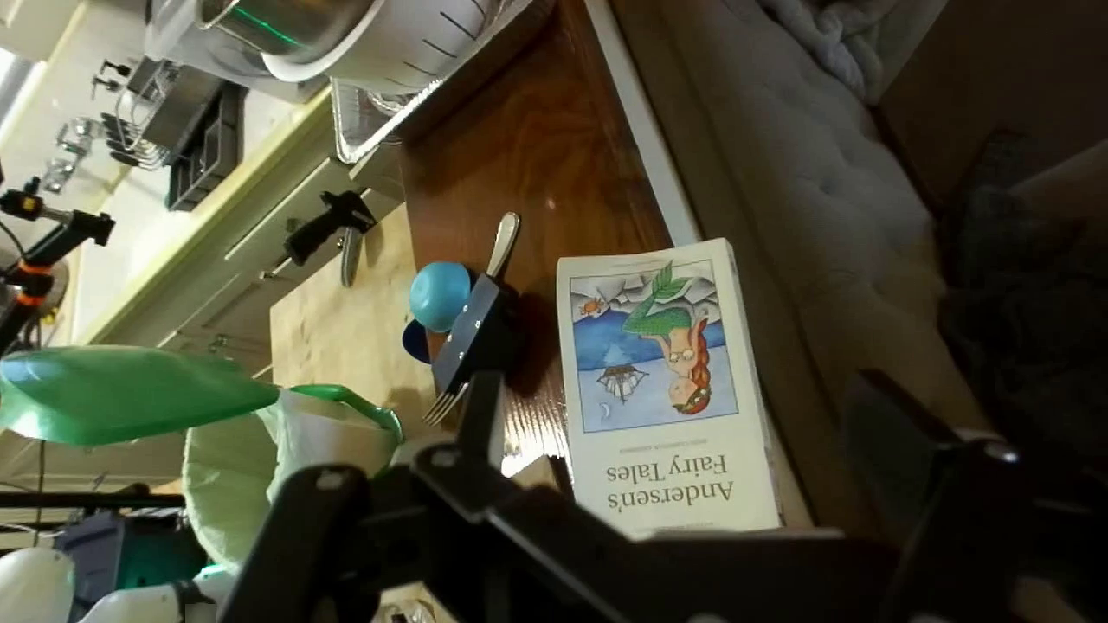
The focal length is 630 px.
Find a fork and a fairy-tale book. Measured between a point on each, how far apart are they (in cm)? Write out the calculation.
Fork: pixel (501, 246), depth ~ 61.9 cm
Fairy-tale book: pixel (662, 363), depth ~ 44.5 cm
Gap in the image plane ~ 16.4 cm
Depth gap = 61.9 - 44.5 = 17.4 cm
Total distance = sqrt(gap in the image plane**2 + depth gap**2) = sqrt(16.4**2 + 17.4**2) = 23.9 cm
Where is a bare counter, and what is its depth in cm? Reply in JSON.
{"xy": [537, 164], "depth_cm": 62.6}
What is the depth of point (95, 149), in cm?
194.7
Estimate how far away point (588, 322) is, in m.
0.47
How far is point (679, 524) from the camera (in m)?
0.41
